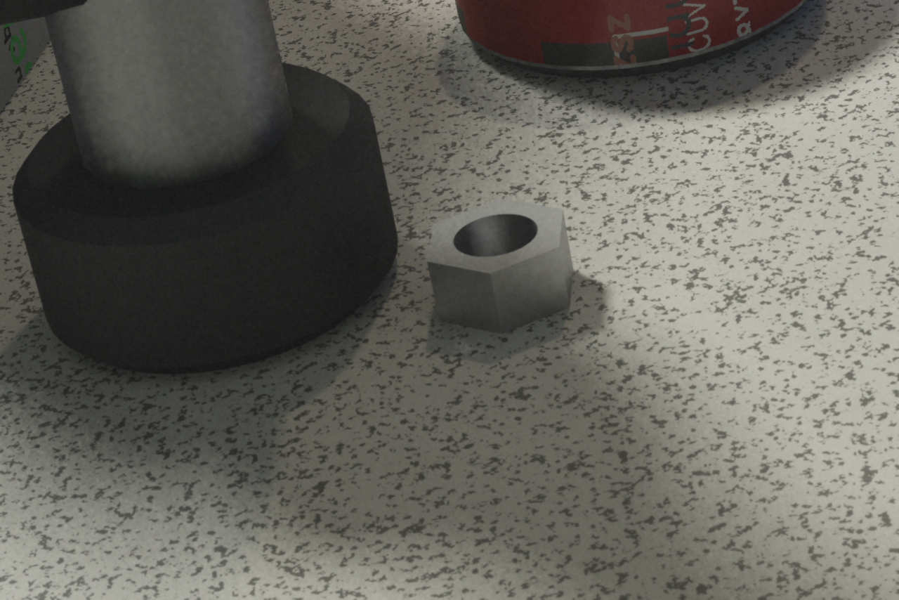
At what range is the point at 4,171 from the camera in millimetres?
660

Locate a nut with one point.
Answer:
[501,265]

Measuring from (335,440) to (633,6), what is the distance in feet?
0.47

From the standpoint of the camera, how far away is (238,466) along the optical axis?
535 mm

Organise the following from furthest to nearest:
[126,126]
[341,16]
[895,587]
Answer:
[341,16], [126,126], [895,587]

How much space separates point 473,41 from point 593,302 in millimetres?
119

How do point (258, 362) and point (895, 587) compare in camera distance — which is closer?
point (895, 587)

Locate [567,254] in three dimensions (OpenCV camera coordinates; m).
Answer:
(0.023, -0.009, 0.570)

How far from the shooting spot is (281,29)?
27.59 inches

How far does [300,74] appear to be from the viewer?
59.3 cm

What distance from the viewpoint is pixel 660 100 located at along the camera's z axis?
0.63m

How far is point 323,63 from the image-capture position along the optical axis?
68.0 centimetres

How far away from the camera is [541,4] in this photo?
2.097 feet

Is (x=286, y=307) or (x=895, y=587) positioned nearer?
(x=895, y=587)

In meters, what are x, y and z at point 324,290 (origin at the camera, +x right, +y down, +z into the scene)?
(-0.024, -0.002, 0.563)

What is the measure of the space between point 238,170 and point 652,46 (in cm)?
11.9

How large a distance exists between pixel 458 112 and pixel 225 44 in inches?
4.15

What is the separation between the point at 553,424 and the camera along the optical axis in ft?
1.74
